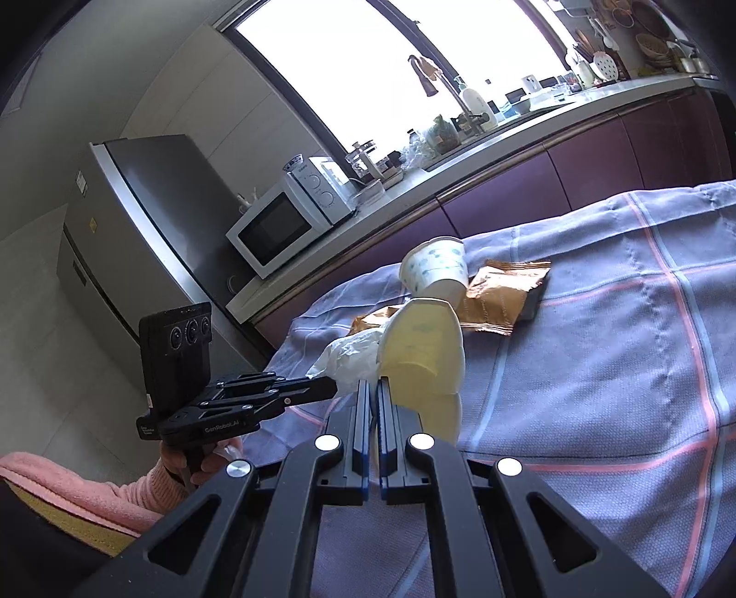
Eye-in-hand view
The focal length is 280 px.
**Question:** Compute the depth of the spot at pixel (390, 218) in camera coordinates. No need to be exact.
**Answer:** Around 69cm.

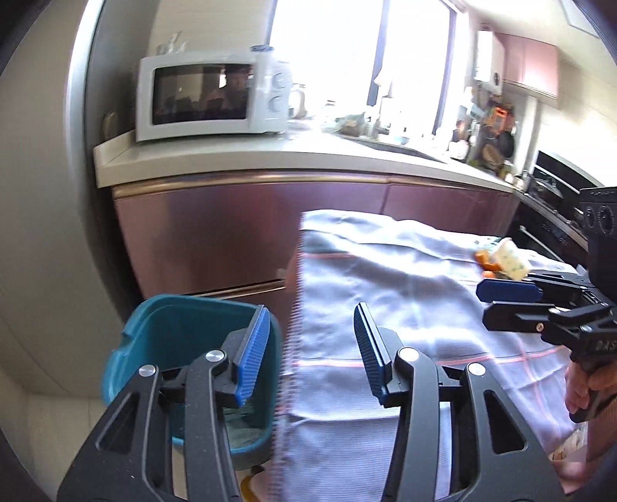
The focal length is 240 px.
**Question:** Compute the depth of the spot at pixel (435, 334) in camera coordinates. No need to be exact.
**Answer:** Around 22cm.

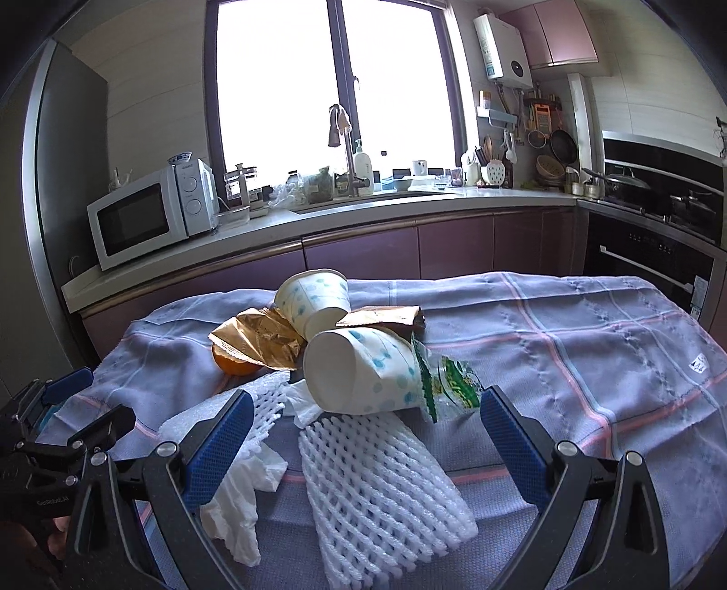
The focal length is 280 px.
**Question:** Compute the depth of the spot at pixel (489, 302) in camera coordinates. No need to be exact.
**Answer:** Around 33cm.

